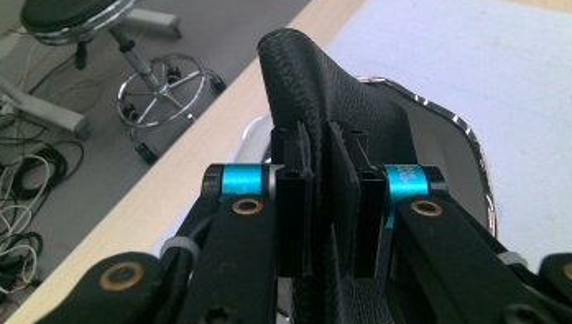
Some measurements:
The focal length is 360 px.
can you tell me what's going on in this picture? a black robot gripper is pinching a piece of black leather-like material over a table, with a stool and some cables on the floor nearby.
The spot at pixel column 551, row 226 — depth in cm? Just the number. 22.7
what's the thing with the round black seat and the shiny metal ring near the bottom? it's a rolling stool with a foot ring.
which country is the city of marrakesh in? morocco
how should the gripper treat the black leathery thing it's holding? keep a firm but gentle grip and move it slowly so it doesn't slip or get scuffed.
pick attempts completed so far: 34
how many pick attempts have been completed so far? 34 pick attempts have been completed so far.
